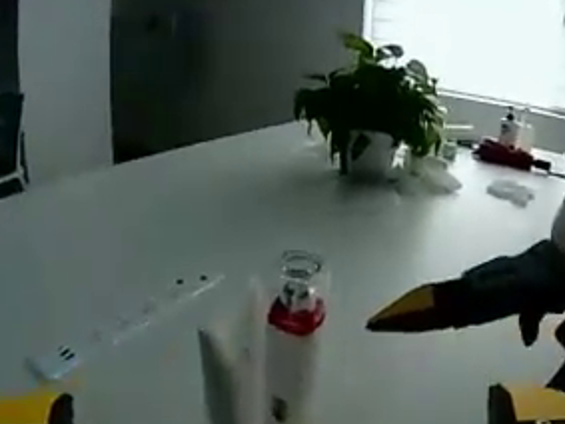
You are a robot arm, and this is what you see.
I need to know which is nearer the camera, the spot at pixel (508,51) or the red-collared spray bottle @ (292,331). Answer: the red-collared spray bottle @ (292,331)
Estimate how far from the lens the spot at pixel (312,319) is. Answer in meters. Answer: I'd say 0.300 m.
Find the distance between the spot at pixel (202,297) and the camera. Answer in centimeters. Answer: I'd say 53.6 cm.
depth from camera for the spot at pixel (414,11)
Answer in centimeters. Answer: Roughly 226.3 cm.
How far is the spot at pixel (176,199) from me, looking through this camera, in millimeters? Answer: That's 861 mm.
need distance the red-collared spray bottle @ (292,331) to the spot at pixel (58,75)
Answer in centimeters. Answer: roughly 280.4 cm
